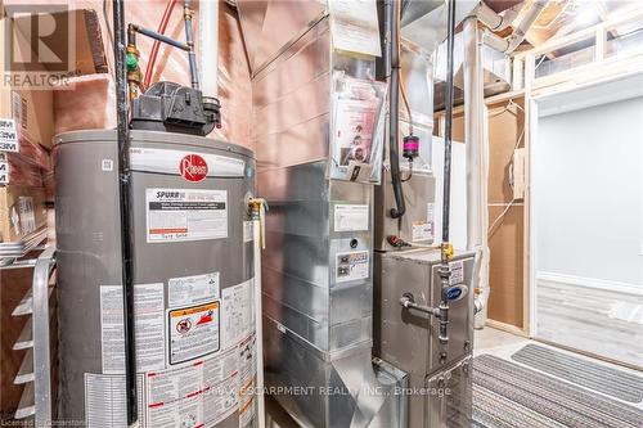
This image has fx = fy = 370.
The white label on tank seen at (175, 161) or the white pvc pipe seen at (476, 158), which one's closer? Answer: the white label on tank
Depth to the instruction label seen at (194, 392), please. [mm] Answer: ~1012 mm
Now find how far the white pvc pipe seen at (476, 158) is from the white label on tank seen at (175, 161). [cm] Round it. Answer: ~158 cm
